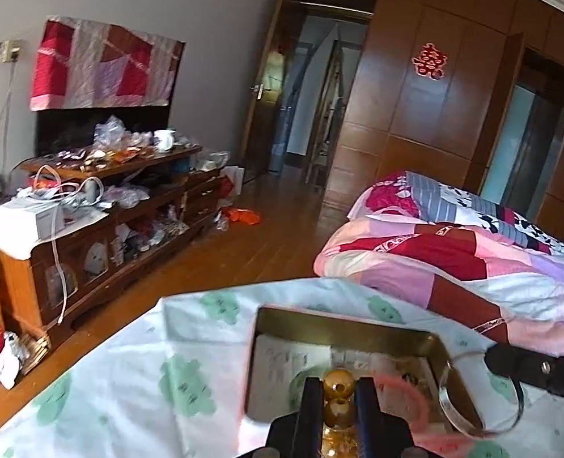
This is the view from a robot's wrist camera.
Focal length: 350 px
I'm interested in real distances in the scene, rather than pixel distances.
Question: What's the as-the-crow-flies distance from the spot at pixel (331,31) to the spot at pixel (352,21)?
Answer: 0.34 meters

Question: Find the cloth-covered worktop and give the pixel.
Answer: (105,406)

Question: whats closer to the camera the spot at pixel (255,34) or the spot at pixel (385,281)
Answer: The spot at pixel (385,281)

